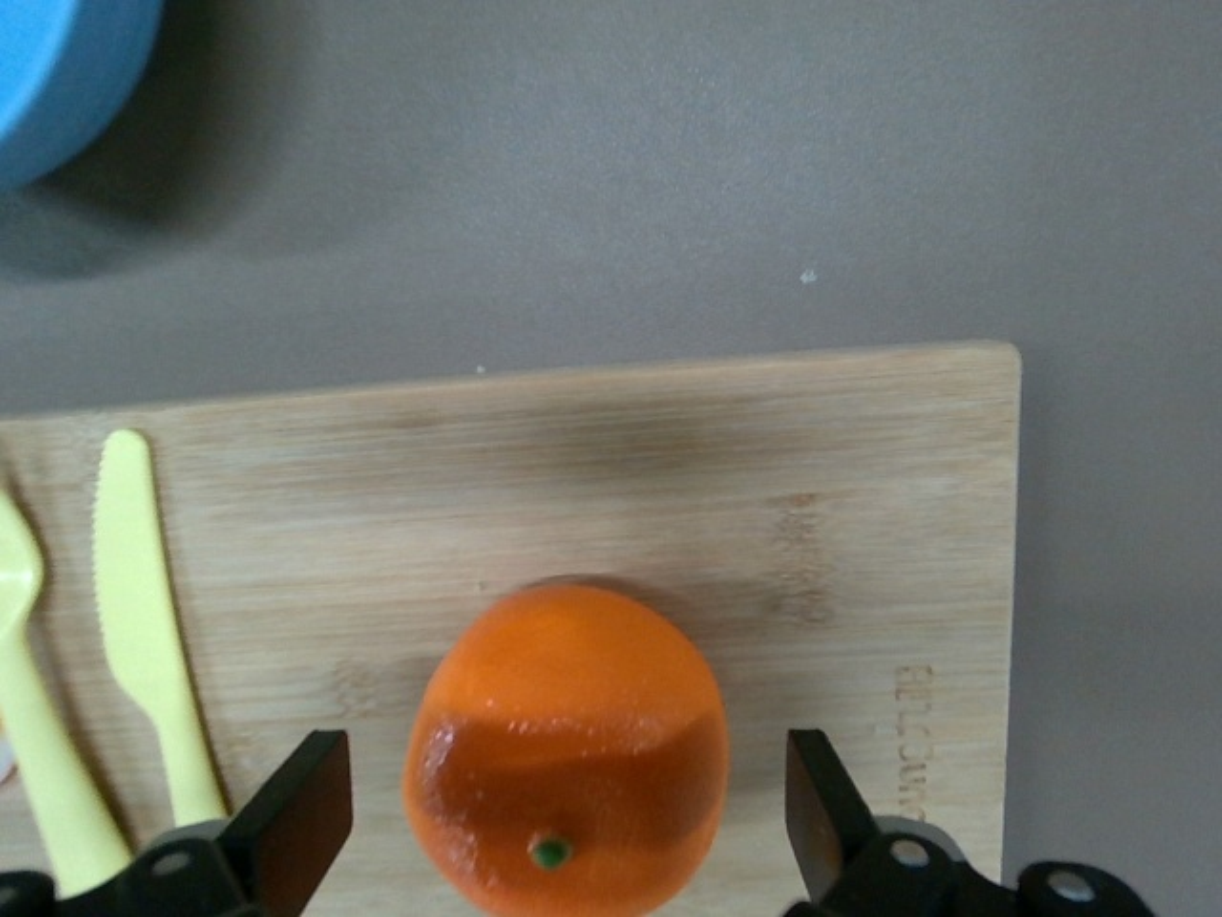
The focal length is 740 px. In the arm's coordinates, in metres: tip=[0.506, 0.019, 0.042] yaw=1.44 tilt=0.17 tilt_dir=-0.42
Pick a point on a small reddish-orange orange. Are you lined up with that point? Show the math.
Small reddish-orange orange: at (569, 746)
Where the gripper would land: (570, 746)
Offset right in the picture ≈ 0.002 m
Offset up in the picture ≈ 0.009 m
Picture right, in the arm's axes = (cos(yaw), sin(yaw)) = (cos(1.44), sin(1.44)) = (0.130, 0.991)
Picture up, in the arm's axes = (-sin(yaw), cos(yaw)) = (-0.991, 0.130)
Move = offset right × picture right + offset up × picture up = 0.002 × (0.130, 0.991) + 0.009 × (-0.991, 0.130) = (-0.009, 0.003) m
Goal = tip + move = (0.506, 0.019) + (-0.009, 0.003) = (0.497, 0.022) m
Length of the move = √((-0.009)² + 0.003²) = 0.009 m
Lined up (within 0.02 m)? 0.009 < 0.02, so yes
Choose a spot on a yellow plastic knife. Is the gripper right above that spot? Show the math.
Yellow plastic knife: at (149, 621)
Where the gripper would land: (570, 746)
Offset right in the picture ≈ -0.117 m
Offset up in the picture ≈ 0.014 m
Picture right, in the arm's axes = (cos(yaw), sin(yaw)) = (cos(1.44), sin(1.44)) = (0.130, 0.991)
Picture up, in the arm's axes = (-sin(yaw), cos(yaw)) = (-0.991, 0.130)
Move = offset right × picture right + offset up × picture up = -0.117 × (0.130, 0.991) + 0.014 × (-0.991, 0.130) = (-0.029, -0.114) m
Goal = tip + move = (0.506, 0.019) + (-0.029, -0.114) = (0.477, -0.095) m
Length of the move = √((-0.029)² + (-0.114)²) = 0.118 m
Lined up (within 0.02 m)? 0.118 ≥ 0.02, so no
